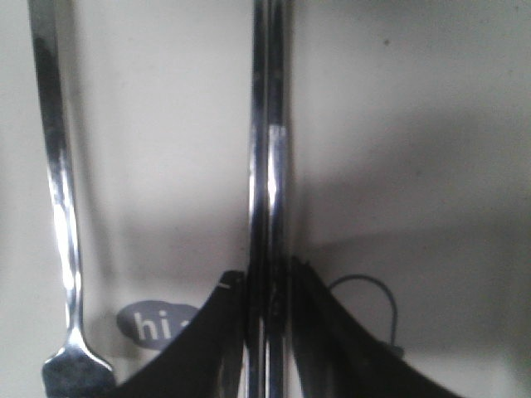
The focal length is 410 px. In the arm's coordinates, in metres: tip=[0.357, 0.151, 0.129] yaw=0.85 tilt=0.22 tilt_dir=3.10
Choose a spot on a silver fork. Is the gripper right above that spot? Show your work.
Silver fork: at (75, 373)
Where the gripper would land: (275, 292)
Gap right in the picture ≈ -0.059 m
Gap up in the picture ≈ -0.022 m
Picture right, in the arm's axes = (cos(yaw), sin(yaw)) = (cos(0.85), sin(0.85)) = (0.660, 0.751)
Picture up, in the arm's axes = (-sin(yaw), cos(yaw)) = (-0.751, 0.660)
Move = gap right · picture right + gap up · picture up = -0.059 · (0.660, 0.751) + (-0.022) · (-0.751, 0.660) = (-0.022, -0.059) m
New position = tip + move = (0.357, 0.151) + (-0.022, -0.059) = (0.335, 0.092) m
Length of the move = √((-0.022)² + (-0.059)²) = 0.063 m
Lined up (within 0.02 m)? 0.063 ≥ 0.02, so no
